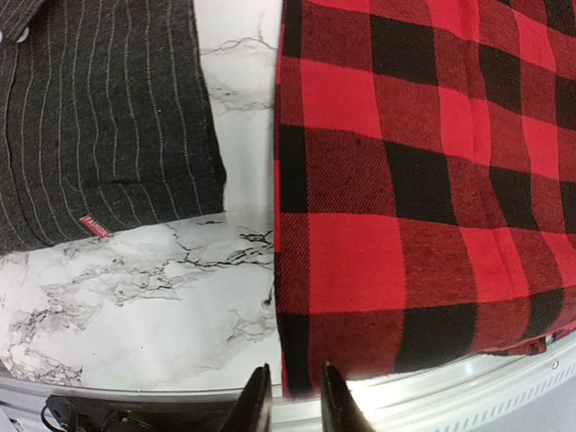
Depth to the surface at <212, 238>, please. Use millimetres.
166 millimetres.

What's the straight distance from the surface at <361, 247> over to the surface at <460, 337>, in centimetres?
7 centimetres.

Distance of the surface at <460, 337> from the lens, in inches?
5 inches.

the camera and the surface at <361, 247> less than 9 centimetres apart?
Nope.

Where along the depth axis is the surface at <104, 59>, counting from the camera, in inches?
4 inches.

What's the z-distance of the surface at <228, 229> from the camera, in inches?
7 inches.

